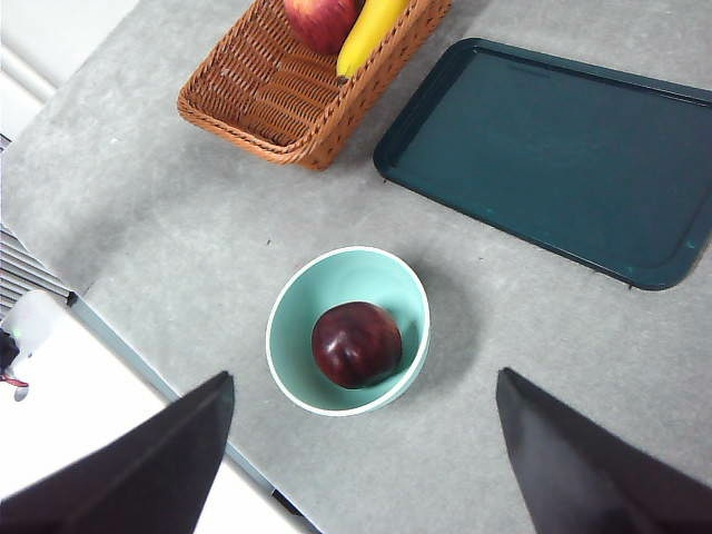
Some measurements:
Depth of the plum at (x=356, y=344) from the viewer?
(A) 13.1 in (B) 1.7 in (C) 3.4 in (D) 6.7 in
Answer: (A) 13.1 in
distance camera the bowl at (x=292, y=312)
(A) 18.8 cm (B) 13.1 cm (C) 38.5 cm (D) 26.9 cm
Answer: (C) 38.5 cm
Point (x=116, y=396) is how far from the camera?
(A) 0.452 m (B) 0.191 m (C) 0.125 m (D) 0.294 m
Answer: (A) 0.452 m
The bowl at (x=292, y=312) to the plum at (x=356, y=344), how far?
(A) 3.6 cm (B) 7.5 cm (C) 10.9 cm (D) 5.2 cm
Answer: (B) 7.5 cm
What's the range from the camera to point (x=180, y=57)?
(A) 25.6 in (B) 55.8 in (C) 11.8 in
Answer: (A) 25.6 in
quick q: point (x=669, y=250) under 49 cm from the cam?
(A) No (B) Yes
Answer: (B) Yes
